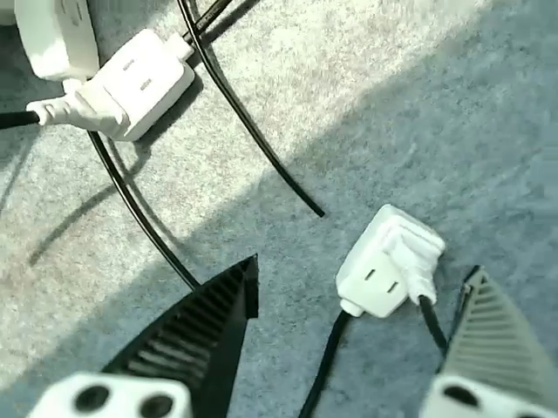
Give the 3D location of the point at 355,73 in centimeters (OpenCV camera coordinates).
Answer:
(3.7, -6.8, 19.5)

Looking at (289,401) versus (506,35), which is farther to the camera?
(289,401)

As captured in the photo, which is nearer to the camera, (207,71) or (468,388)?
(468,388)

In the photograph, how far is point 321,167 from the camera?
20.2 centimetres

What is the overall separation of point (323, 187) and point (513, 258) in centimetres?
10.0

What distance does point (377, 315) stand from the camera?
0.637 ft

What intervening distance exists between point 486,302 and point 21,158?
236mm

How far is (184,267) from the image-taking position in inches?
8.46

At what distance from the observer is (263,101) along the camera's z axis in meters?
0.202

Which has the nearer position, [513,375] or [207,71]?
[513,375]

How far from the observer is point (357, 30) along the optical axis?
7.59 inches

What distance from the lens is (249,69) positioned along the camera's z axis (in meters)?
0.201

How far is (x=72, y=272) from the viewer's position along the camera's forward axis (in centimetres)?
22.6

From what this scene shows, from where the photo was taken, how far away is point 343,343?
0.696 ft

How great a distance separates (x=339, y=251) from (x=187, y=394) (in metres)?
0.140

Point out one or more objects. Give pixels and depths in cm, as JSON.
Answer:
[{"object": "small white outlet socket", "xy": [384, 262], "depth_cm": 18.6}, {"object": "white plug", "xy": [65, 112], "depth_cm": 17.4}]

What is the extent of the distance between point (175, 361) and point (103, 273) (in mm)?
159

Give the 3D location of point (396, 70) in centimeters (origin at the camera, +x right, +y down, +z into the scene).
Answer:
(5.7, -6.9, 19.3)
